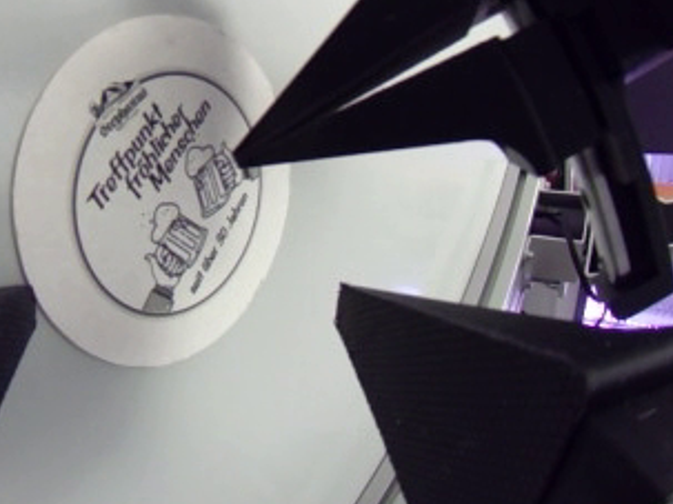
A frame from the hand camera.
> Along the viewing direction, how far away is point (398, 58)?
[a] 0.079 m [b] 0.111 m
b
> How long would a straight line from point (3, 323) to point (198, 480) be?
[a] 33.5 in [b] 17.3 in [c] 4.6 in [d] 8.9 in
c
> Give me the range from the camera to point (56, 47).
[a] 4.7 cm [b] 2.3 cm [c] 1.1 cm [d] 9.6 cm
d
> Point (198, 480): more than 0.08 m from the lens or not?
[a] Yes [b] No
a
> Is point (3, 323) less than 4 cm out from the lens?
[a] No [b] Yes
a
